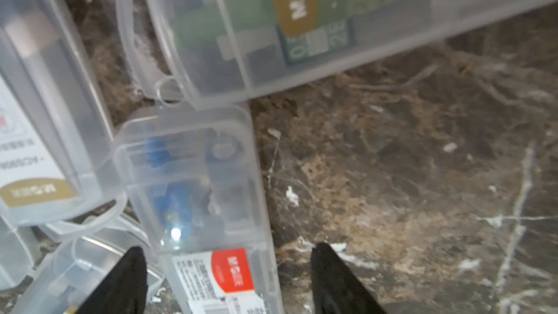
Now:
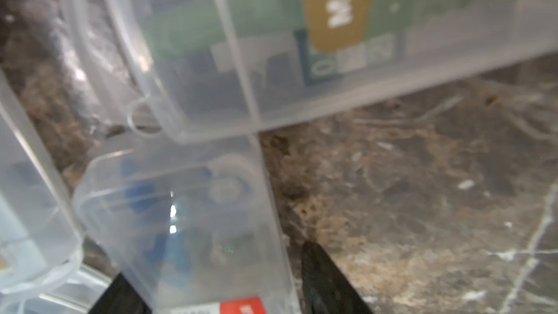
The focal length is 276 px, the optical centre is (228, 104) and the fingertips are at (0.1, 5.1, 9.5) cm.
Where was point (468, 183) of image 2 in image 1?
[452, 146]
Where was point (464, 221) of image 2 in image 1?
[452, 184]
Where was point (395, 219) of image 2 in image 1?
[390, 180]
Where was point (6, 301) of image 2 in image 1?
[62, 241]
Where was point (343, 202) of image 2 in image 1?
[344, 162]
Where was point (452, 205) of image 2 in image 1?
[440, 168]
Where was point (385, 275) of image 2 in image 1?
[385, 239]
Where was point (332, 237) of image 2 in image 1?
[335, 197]
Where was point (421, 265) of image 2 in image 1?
[417, 229]
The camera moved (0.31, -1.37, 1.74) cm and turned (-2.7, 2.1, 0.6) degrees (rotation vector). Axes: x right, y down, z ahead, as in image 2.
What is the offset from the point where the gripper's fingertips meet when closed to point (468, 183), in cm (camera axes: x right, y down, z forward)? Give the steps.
Same point in image 1: (452, 146)
Lens distortion: small
Corrected for the turn = (452, 146) rotated by (2.7, -2.1, -0.6) degrees = (435, 130)
Parallax in y = 130 - 183 = -53 px
Pixels from centre = 130 - 104 = 26 px
Depth = (focal length × move down - pixels from centre × move ahead) / parallax = (276 × (-1.37) - 26 × 1.74) / (-53) = (-378.12 - 45.24) / (-53) = -423.36 / (-53) = 8.0 cm
Right of the camera ≈ 7.0 cm
Down from the camera ≈ 2.1 cm
From the fingertips = (right, down, depth) - fingertips = (7.0, 2.1, 8.0) - (0.1, 5.1, 9.5) = (6.9, -3.0, -1.5) cm
Is that point where the fingertips would close? no
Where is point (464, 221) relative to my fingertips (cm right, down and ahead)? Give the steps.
Same point in image 1: (452, 184)
Lens distortion: small
Corrected for the turn = (452, 184) rotated by (2.7, -2.1, -0.6) degrees = (434, 166)
Parallax in y = 166 - 221 = -55 px
Pixels from centre = 166 - 104 = 62 px
Depth = (focal length × move down - pixels from centre × move ahead) / parallax = (276 × (-1.37) - 62 × 1.74) / (-55) = (-378.12 - 107.88) / (-55) = -486 / (-55) = 8.8 cm
Right of the camera ≈ 7.6 cm
Down from the camera ≈ 3.5 cm
From the fingertips = (right, down, depth) - fingertips = (7.6, 3.5, 8.8) - (0.1, 5.1, 9.5) = (7.5, -1.6, -0.7) cm
Is that point where the fingertips would close? no
